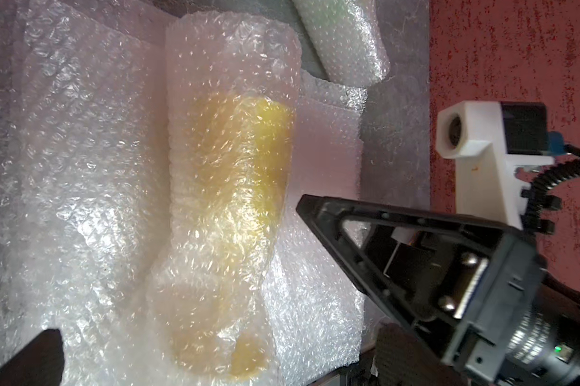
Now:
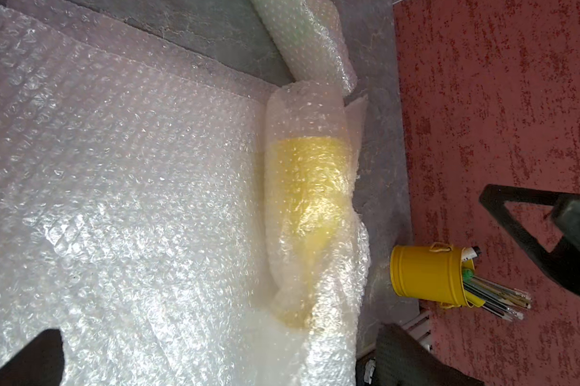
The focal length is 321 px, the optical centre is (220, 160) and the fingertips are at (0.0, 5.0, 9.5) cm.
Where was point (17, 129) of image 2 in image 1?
[50, 122]
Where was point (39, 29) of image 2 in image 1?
[72, 17]
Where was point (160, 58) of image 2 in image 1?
[190, 43]
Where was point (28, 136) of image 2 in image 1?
[61, 128]
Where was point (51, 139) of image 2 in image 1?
[82, 131]
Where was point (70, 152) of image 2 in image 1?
[101, 144]
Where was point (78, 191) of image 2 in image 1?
[109, 184]
